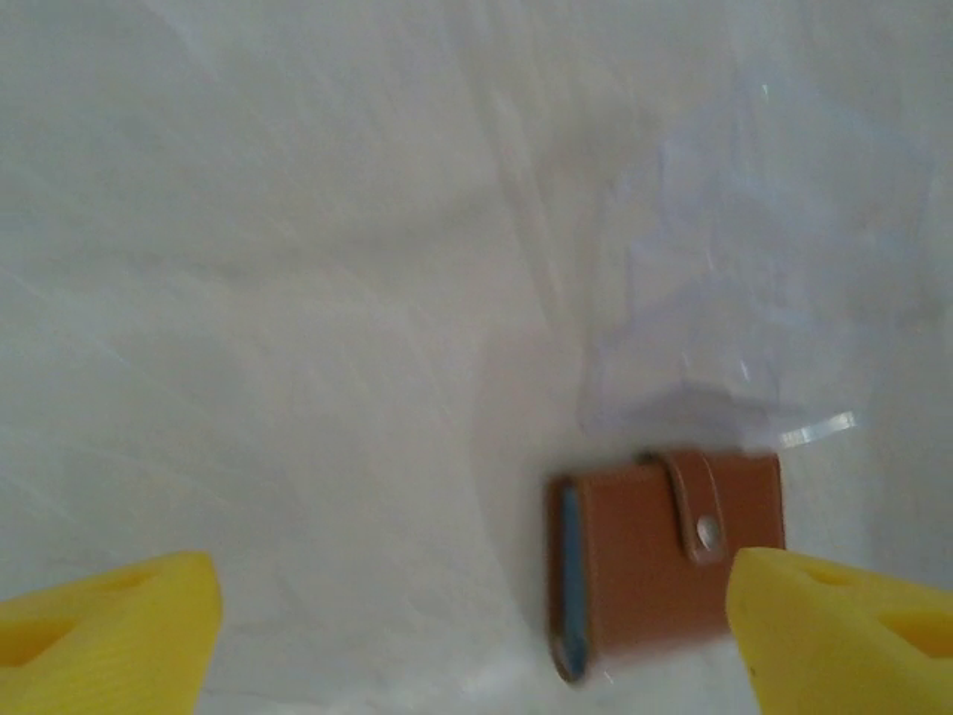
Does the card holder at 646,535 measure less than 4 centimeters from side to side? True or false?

False.

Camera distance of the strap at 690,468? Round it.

22 centimeters.

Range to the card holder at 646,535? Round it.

21 centimeters.

